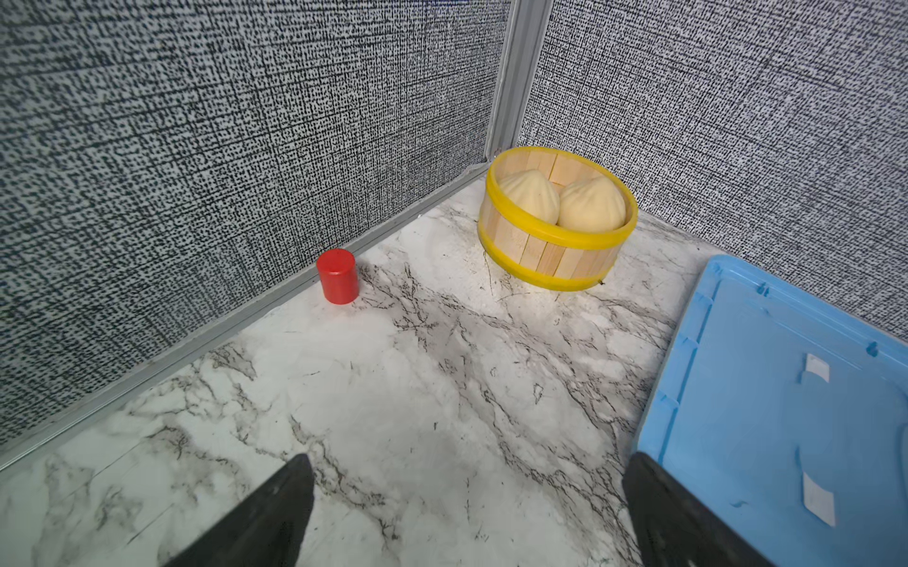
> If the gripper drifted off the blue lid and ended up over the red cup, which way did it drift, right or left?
Left.
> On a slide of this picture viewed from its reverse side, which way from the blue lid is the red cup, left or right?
Right.
